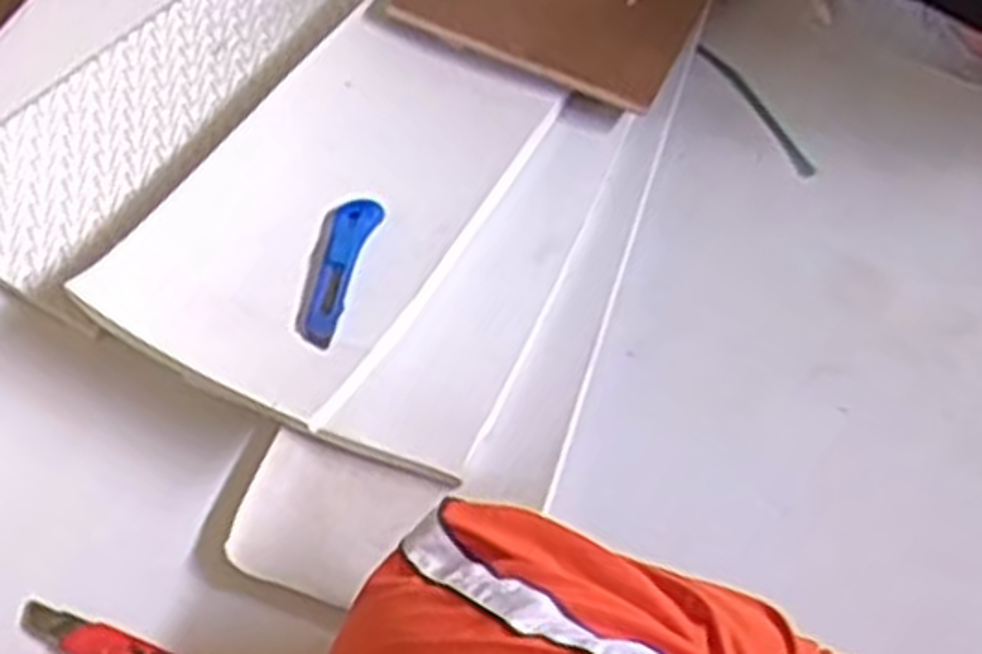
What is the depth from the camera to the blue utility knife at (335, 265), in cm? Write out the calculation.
Opposite edges: (364, 197), (303, 340)
Physical size across the line of sight ≈ 11.3 cm
Size in pixels = √((364 − 303)² + (340 − 197)²) = 155 px
Focal length ≈ 1240 px
Distance from the camera = focal length × physical size ÷ size in pixels = 1240 × 11.3 ÷ 155 = 90.4 cm
